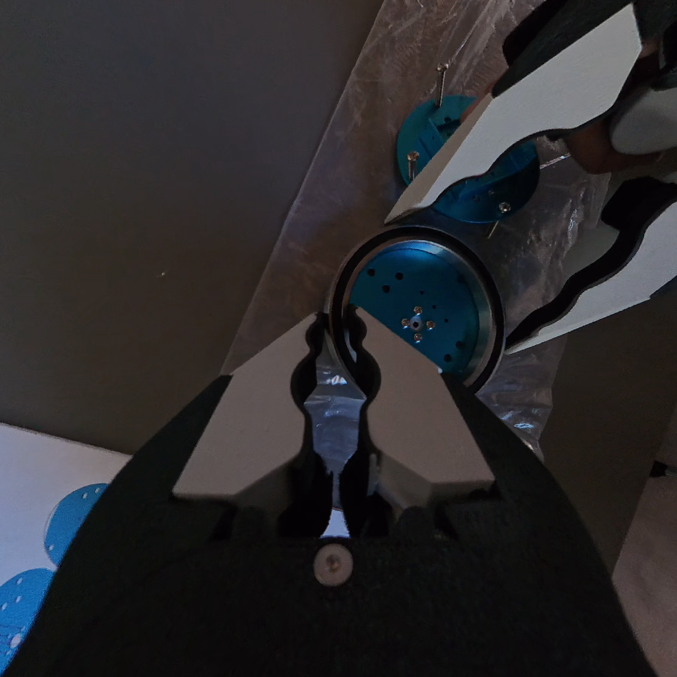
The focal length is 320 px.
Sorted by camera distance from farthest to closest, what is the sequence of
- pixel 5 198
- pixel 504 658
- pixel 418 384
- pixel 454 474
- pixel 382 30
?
pixel 382 30 > pixel 5 198 > pixel 418 384 > pixel 454 474 > pixel 504 658

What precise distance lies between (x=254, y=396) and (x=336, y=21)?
0.672 feet

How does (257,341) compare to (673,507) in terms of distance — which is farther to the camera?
(673,507)

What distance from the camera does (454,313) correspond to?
16.9cm

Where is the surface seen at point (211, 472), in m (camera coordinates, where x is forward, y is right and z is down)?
(0.067, -0.027, 0.028)

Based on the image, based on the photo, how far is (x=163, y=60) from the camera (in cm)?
15.1

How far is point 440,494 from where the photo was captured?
2.49 inches

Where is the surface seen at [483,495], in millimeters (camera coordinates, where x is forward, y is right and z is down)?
(63, 29, 32)

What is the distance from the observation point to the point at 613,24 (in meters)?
0.101

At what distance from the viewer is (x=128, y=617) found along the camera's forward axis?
0.144 feet

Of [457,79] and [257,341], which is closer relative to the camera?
[257,341]

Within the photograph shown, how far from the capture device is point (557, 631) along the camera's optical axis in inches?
1.67

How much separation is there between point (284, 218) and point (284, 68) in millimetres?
78

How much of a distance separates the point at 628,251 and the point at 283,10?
0.659 ft

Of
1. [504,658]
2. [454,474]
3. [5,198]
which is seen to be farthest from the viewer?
[5,198]

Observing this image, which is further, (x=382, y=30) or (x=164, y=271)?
(x=382, y=30)

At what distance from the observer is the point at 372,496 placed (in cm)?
15.2

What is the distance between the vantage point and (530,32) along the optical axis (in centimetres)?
12.2

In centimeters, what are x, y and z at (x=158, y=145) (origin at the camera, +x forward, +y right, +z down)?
(14.8, -8.2, -8.7)

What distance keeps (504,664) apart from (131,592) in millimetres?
52

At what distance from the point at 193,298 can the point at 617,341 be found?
251mm

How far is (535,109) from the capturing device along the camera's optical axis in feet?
0.384

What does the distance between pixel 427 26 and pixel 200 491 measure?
0.835ft
